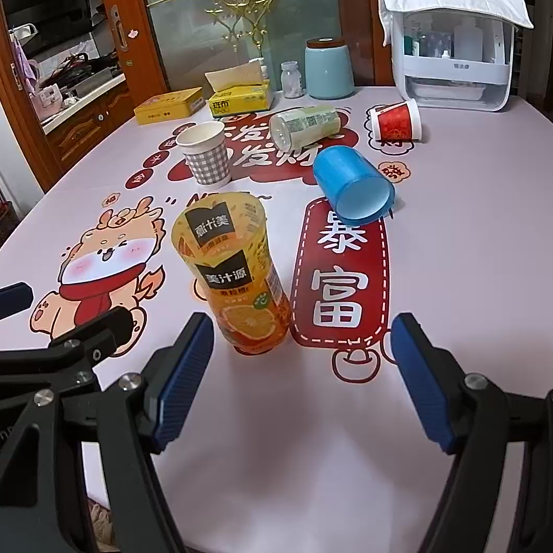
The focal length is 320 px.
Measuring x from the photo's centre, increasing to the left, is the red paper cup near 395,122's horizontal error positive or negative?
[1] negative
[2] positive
1
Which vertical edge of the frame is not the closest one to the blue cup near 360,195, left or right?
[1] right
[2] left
2
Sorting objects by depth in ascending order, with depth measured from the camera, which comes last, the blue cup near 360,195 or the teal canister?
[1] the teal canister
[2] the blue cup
1
